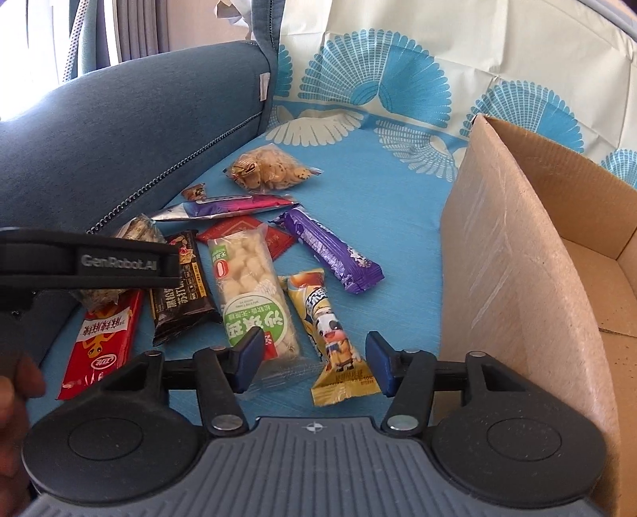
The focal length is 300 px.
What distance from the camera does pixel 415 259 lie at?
264mm

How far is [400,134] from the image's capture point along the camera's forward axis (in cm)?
46.6

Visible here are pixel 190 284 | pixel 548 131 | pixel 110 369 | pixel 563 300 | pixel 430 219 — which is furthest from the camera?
pixel 548 131

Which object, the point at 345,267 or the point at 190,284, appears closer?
the point at 190,284

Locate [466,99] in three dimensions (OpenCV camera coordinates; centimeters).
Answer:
(25.5, -28.2, 39.9)

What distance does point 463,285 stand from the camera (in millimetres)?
185

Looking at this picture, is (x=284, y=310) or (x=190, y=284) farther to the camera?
(x=190, y=284)

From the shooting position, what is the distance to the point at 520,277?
104mm

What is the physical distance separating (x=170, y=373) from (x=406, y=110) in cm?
51.0

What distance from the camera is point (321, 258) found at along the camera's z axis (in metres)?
0.242

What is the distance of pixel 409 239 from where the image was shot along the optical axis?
0.283 meters

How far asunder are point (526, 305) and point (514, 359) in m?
0.022

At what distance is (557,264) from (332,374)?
0.408ft

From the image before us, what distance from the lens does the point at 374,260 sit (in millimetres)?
259

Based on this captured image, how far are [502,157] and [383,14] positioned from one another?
424 mm

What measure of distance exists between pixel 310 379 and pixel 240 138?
38.6cm

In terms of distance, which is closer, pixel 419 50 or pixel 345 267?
pixel 345 267

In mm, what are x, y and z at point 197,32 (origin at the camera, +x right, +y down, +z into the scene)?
(-345, -688, 620)

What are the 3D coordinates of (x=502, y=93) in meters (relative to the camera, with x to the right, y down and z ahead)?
(0.323, -0.298, 0.373)

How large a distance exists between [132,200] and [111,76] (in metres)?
0.144

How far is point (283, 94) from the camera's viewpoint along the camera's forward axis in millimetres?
481

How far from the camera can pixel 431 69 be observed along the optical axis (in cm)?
39.8

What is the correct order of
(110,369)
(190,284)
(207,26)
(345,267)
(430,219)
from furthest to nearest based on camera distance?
(207,26) → (430,219) → (345,267) → (190,284) → (110,369)
